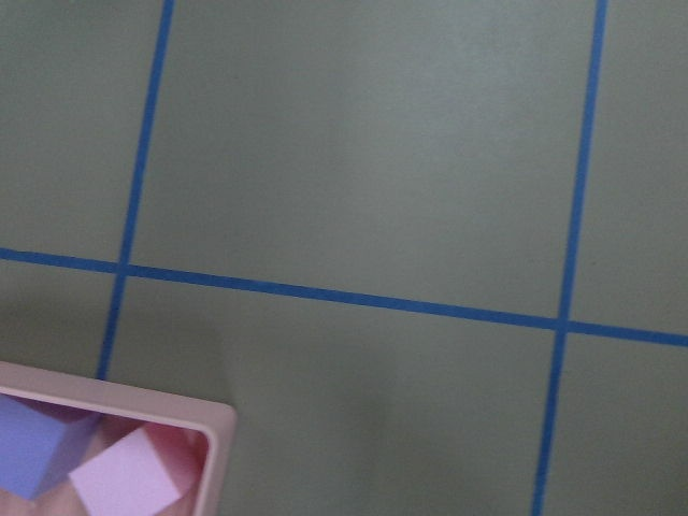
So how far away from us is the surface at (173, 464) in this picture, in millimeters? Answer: 396
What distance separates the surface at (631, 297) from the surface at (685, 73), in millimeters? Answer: 214
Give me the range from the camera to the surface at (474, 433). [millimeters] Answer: 431
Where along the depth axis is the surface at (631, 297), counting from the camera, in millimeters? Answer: 439
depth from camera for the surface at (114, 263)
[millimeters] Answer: 445
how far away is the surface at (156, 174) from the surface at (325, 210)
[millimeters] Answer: 157
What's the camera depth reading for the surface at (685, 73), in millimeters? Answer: 454
